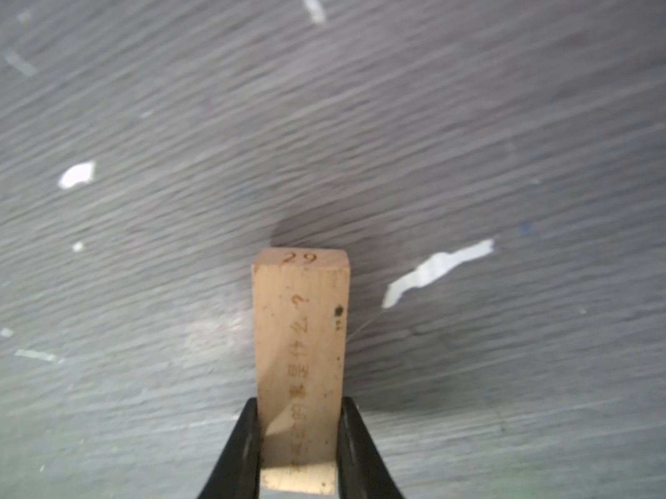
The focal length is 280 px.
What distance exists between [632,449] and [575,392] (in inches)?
1.19

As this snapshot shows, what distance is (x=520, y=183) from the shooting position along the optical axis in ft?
0.26

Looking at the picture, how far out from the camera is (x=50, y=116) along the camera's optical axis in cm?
7.2

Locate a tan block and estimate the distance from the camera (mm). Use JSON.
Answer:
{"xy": [301, 346], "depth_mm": 72}

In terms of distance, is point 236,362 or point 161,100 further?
point 236,362

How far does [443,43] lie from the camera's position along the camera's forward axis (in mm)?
69

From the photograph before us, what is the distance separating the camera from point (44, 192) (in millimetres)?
78

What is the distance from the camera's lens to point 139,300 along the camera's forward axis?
8.9 cm

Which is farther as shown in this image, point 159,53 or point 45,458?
point 45,458

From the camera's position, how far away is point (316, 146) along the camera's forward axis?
75mm

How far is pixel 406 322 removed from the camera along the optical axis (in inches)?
3.50

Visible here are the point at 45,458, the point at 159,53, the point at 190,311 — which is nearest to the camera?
the point at 159,53

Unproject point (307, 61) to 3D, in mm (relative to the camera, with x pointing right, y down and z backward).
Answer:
(-7, -44, -70)

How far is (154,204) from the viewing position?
0.08 m

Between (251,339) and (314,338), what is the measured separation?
0.105 ft

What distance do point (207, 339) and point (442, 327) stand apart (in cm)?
7.7

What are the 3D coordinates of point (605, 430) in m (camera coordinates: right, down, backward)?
(0.087, 0.054, -0.100)

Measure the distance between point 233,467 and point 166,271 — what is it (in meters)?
0.06
